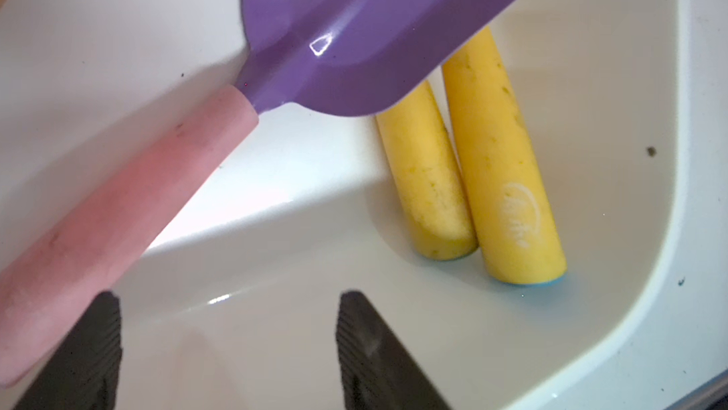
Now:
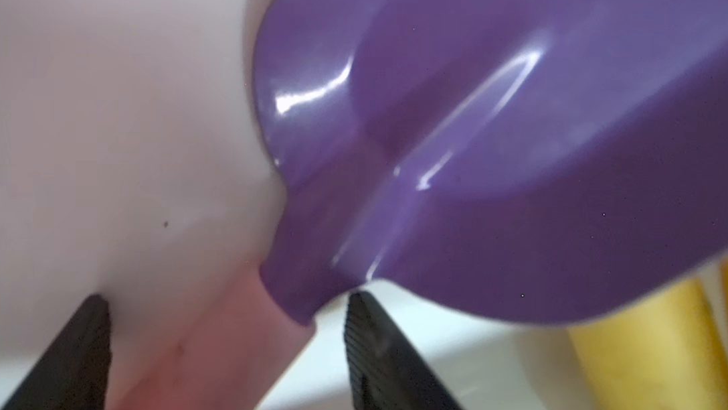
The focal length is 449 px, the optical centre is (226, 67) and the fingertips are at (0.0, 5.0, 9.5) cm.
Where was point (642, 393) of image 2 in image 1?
[422, 176]
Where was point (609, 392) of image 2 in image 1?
[409, 186]
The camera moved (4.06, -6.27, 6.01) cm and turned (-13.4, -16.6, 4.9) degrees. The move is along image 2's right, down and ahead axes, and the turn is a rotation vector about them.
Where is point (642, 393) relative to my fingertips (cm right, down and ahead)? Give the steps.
Match in image 1: (422, 176)
Lens distortion: small
With the camera's turn undone = (422, 176) rotated by (13.4, 16.6, -4.9) degrees = (603, 53)
Parallax in y = 53 - 393 = -340 px
Pixels from centre = 53 - 67 = -14 px
Depth = (focal length × move down - pixels from centre × move ahead) / parallax = (449 × (-6.27) - (-14) × 6.01) / (-340) = (-2815.23 - (-84.14)) / (-340) = -2731.09 / (-340) = 8.0 cm
Right of the camera ≈ 7.4 cm
Down from the camera ≈ 5.5 cm
From the fingertips = (right, down, depth) - fingertips = (7.4, 5.5, 8.0) - (0.0, 5.0, 9.5) = (7.4, 0.5, -1.5) cm
Would the fingertips close on that exact spot? no
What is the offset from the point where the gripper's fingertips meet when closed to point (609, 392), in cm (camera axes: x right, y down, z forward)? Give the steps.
Match in image 1: (409, 186)
Lens distortion: small
With the camera's turn undone = (409, 186) rotated by (13.4, 16.6, -4.9) degrees = (584, 65)
Parallax in y = 65 - 392 = -327 px
Pixels from centre = 65 - 67 = -2 px
Depth = (focal length × move down - pixels from centre × move ahead) / parallax = (449 × (-6.27) - (-2) × 6.01) / (-327) = (-2815.23 - (-12.02)) / (-327) = -2803.21 / (-327) = 8.6 cm
Right of the camera ≈ 7.4 cm
Down from the camera ≈ 5.9 cm
From the fingertips = (right, down, depth) - fingertips = (7.4, 5.9, 8.6) - (0.0, 5.0, 9.5) = (7.4, 0.9, -0.9) cm
Would the fingertips close on that exact spot? no
